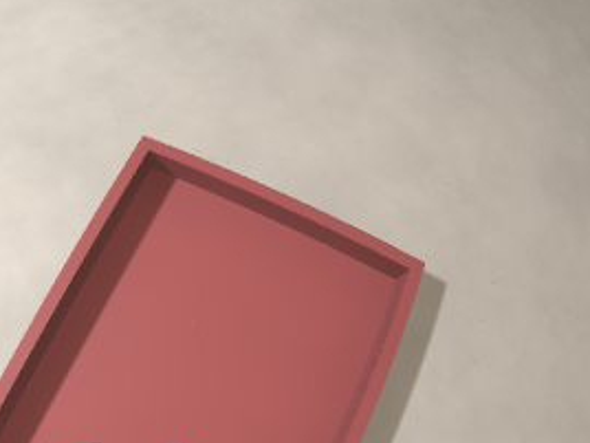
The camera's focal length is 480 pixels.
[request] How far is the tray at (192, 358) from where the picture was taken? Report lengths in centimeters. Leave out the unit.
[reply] 23.4
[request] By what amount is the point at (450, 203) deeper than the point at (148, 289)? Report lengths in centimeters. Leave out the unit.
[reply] 6.6
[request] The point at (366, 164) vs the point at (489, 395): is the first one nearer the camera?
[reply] no
